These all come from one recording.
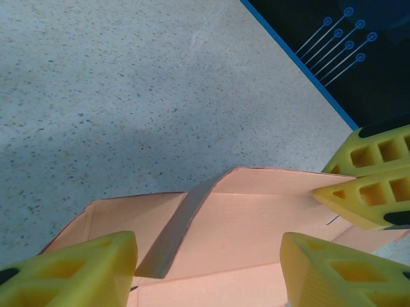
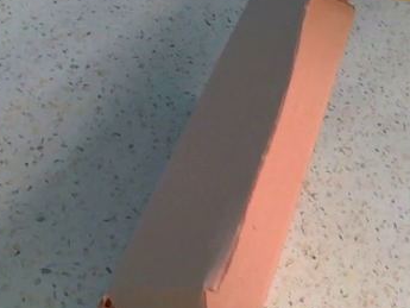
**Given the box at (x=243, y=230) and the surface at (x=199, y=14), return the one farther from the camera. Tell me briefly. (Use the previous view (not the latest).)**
The surface at (x=199, y=14) is further away.

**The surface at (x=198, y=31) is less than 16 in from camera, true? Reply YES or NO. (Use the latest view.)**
YES.

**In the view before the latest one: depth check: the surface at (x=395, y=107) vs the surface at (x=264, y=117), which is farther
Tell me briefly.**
Looks like the surface at (x=395, y=107).

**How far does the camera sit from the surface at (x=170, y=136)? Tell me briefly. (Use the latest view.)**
Depth: 10.4 in.

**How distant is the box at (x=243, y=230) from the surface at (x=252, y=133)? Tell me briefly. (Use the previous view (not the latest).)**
Around 8.4 in.

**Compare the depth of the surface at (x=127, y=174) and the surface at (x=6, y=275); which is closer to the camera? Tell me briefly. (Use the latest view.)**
The surface at (x=6, y=275), I think.

